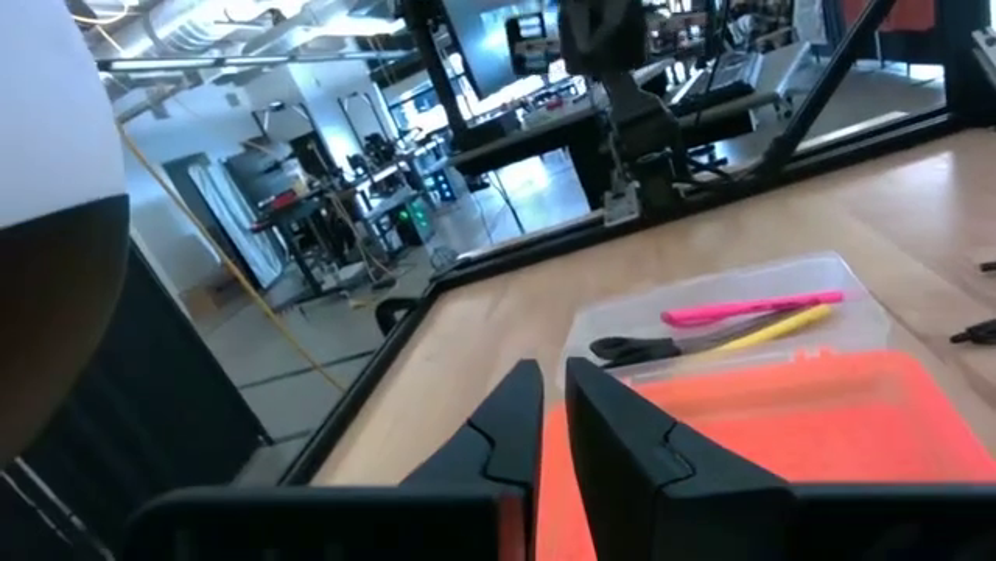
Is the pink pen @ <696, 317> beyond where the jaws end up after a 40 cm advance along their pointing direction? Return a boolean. False
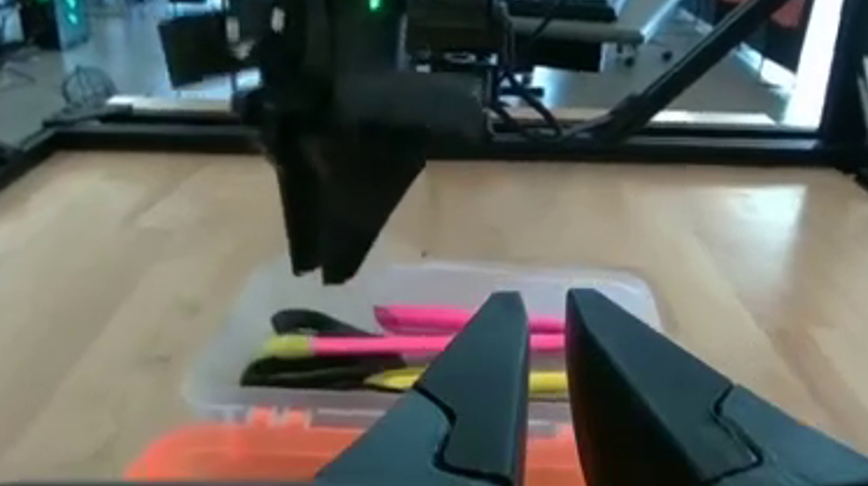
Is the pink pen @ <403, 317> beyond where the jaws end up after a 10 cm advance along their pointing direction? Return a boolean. True
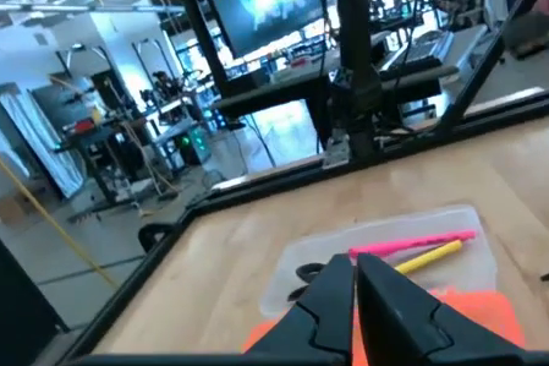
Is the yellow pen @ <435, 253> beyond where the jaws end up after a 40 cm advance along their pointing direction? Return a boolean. False
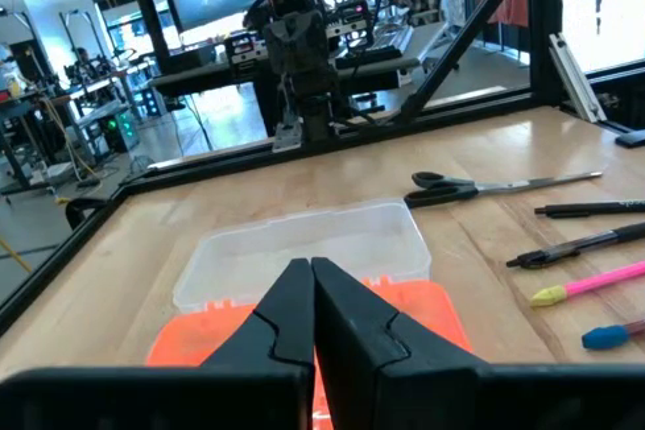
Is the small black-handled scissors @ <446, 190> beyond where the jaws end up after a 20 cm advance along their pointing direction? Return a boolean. True
